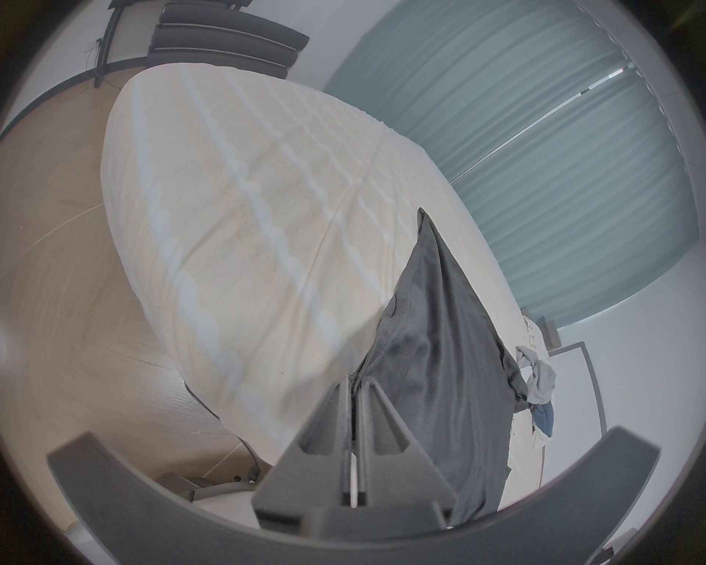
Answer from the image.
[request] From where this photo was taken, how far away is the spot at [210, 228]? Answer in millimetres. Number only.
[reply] 111
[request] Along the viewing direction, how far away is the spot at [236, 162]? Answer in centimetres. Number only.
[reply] 14
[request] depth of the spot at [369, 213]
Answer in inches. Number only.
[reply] 10
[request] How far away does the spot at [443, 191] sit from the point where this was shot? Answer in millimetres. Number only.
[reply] 718
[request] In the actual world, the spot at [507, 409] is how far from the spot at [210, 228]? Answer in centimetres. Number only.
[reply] 56
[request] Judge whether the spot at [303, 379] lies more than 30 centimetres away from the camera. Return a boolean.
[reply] false
